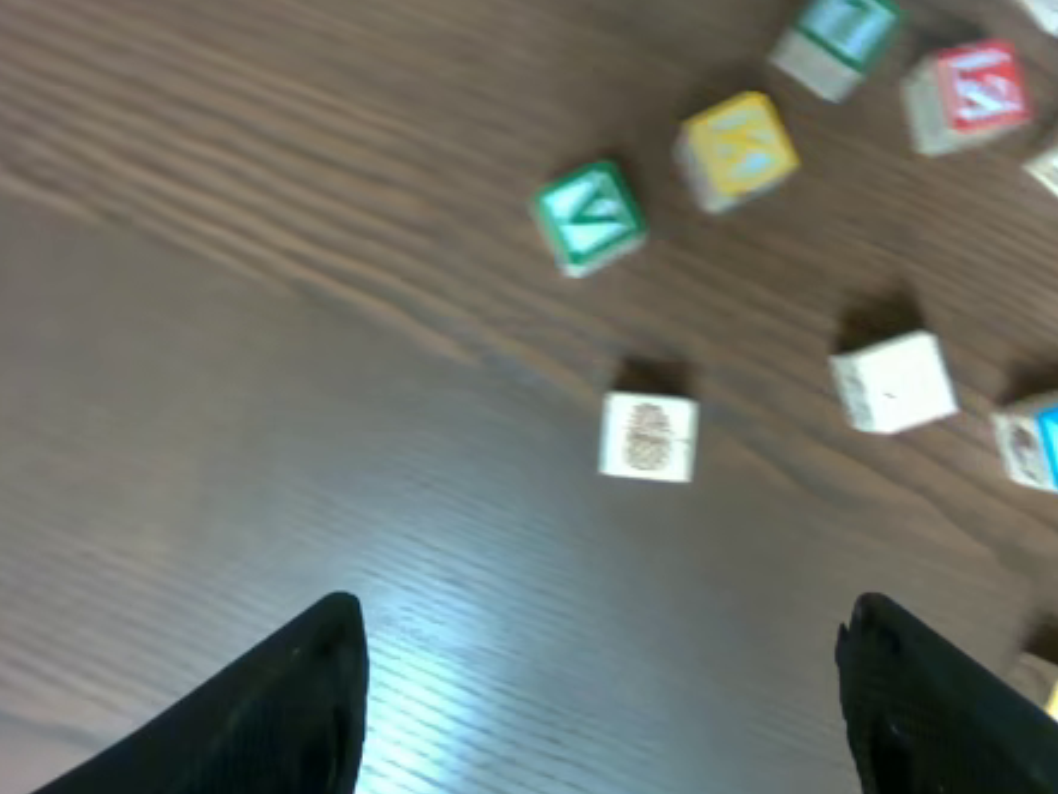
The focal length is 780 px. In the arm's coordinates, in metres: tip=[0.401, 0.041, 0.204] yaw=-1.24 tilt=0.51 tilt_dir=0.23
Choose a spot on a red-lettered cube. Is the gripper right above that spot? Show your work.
Red-lettered cube: at (963, 87)
Spot straight below the gripper: (563, 477)
Error right in the picture ~ 0.144 m
Error up in the picture ~ 0.146 m
Picture right, in the arm's axes = (cos(yaw), sin(yaw)) = (cos(-1.24), sin(-1.24)) = (0.325, -0.946)
Picture up, in the arm's axes = (-sin(yaw), cos(yaw)) = (0.946, 0.325)
Move = error right * picture right + error up * picture up = 0.144 * (0.325, -0.946) + 0.146 * (0.946, 0.325) = (0.185, -0.089) m
Goal = tip + move = (0.401, 0.041) + (0.185, -0.089) = (0.586, -0.048) m
Length of the move = sqrt(0.185**2 + (-0.089)**2) = 0.205 m
Lined up (within 0.02 m)? 0.205 >= 0.02, so no
